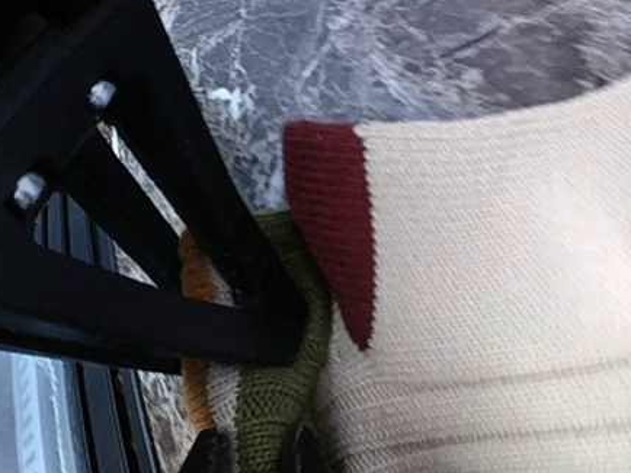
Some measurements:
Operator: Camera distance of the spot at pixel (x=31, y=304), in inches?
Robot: About 2.4 in
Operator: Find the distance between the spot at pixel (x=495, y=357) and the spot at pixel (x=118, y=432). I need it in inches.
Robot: About 5.4 in
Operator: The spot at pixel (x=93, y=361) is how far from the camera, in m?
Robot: About 0.095 m
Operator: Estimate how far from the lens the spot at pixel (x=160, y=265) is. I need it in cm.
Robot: About 11.2 cm
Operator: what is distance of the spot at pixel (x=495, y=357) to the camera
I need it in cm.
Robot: About 7.7 cm
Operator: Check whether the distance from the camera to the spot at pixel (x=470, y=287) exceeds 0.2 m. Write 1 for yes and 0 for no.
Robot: 0
